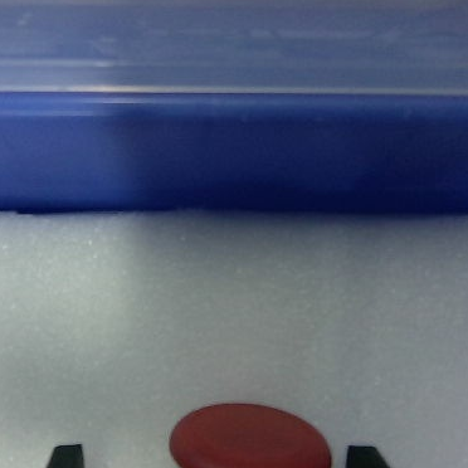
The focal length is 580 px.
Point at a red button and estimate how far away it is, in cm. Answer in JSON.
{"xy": [253, 453], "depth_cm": 13.1}
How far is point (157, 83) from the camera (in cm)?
11.7
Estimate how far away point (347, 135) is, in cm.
12.4
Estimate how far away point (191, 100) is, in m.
0.117
